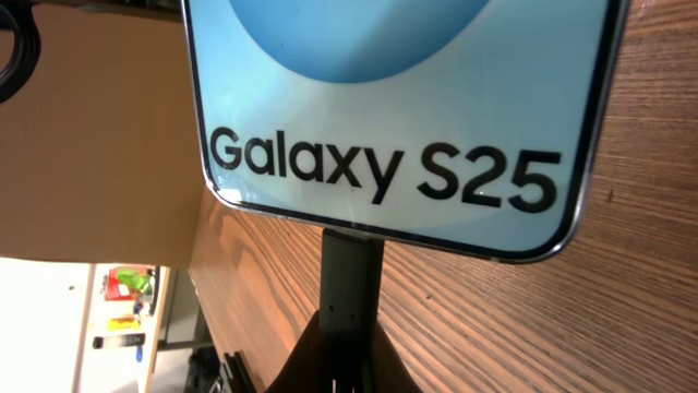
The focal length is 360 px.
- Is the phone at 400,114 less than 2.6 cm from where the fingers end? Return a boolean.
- false
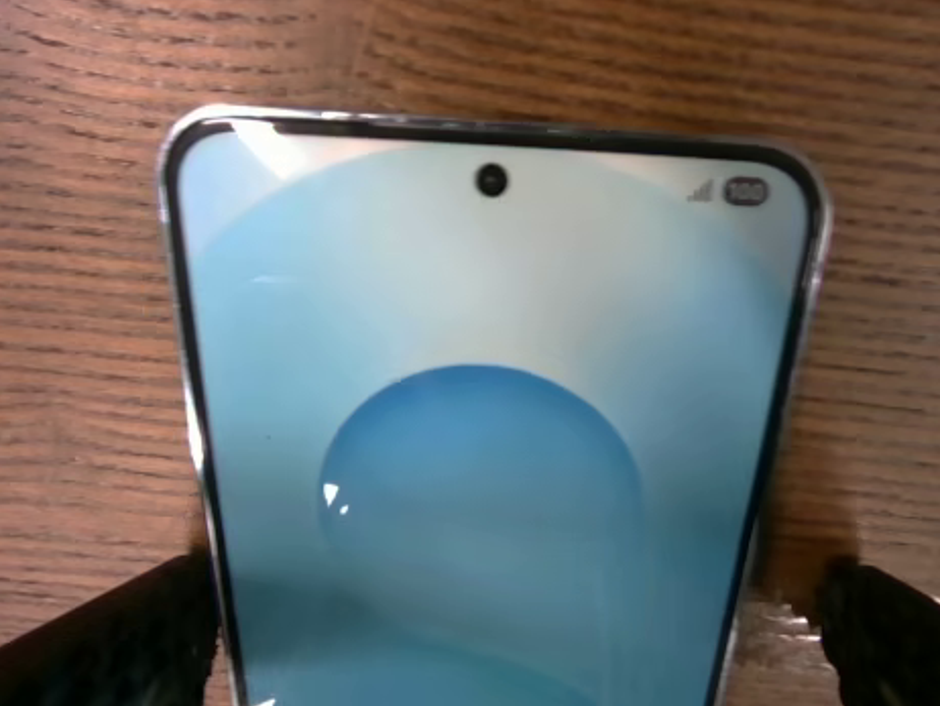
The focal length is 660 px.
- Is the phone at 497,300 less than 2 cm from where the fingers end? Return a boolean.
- false
